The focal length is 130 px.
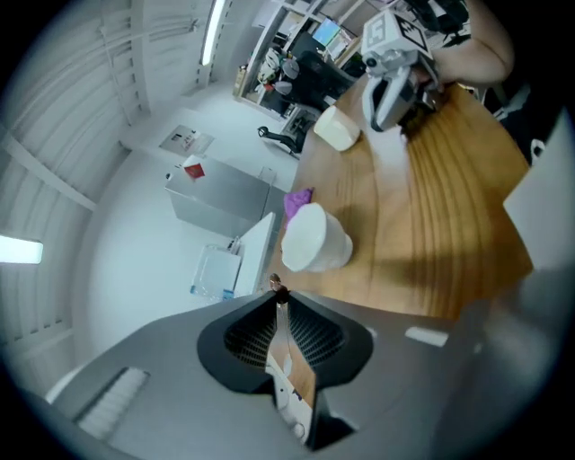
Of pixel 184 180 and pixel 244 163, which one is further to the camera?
pixel 244 163

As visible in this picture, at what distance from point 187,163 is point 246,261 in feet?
3.424

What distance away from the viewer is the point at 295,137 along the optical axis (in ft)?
6.996

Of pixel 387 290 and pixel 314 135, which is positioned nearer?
pixel 387 290

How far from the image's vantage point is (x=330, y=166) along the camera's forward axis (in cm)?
36.2

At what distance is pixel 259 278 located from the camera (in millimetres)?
515

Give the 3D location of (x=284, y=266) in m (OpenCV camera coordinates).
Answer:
(-0.007, 0.112, 0.393)

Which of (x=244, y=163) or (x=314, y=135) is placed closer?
(x=314, y=135)

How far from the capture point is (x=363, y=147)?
260 millimetres

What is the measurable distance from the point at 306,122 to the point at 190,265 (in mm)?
2818

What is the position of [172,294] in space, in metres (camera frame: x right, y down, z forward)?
(-1.249, 0.724, 1.144)

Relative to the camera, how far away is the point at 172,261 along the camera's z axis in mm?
1208

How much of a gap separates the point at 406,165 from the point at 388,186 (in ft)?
0.148

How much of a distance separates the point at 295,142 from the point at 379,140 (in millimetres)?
2311

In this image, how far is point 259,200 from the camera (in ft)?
4.120

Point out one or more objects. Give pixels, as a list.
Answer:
- thin spoon (277, 288)

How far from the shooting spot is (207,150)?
152.4cm

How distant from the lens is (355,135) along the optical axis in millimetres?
271
